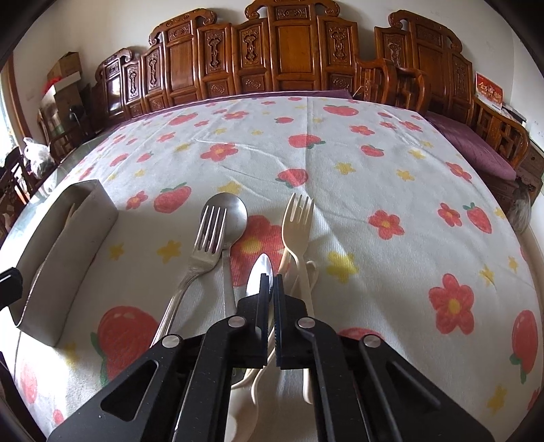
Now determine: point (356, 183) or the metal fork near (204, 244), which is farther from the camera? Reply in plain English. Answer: Point (356, 183) is farther.
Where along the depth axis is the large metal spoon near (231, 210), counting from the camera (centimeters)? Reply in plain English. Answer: Approximately 17.8 centimeters.
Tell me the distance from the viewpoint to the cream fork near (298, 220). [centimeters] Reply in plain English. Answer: About 16.5 centimeters.
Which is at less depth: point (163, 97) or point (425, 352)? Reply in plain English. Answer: Point (425, 352) is the nearer one.
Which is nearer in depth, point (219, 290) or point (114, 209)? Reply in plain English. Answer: Point (219, 290) is closer.
